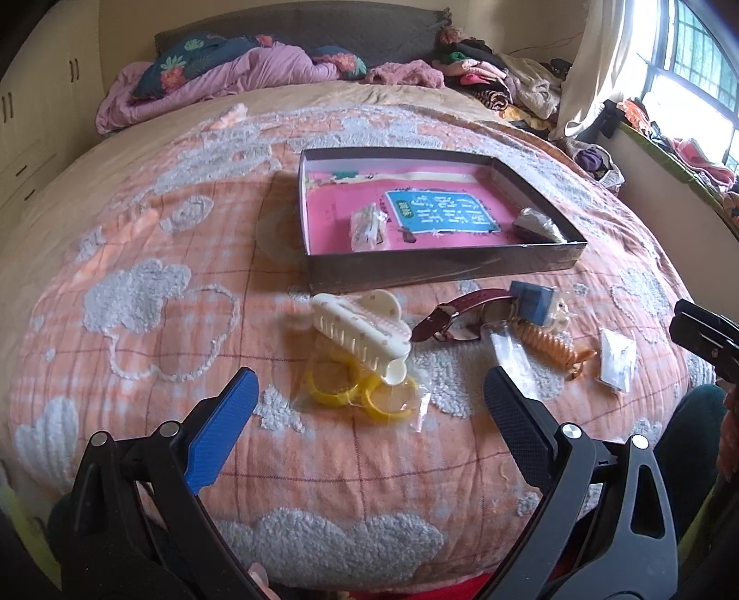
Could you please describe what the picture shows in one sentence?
A black gripper with blue pads faces a bed with a peach plaid cover, on which rest an open box with a pink interior, a white slotted plastic item, yellow rings in a clear bag, a dark red strap and other small objects, with bedding and piled clothes behind.
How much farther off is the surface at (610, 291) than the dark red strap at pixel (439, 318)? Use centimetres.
By about 7.0 cm.
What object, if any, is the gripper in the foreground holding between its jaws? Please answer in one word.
Nothing
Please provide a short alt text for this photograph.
An open box and assorted small items lie on a bed in front of a robotic gripper.
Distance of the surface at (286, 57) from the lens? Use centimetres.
Roughly 100.4 cm.
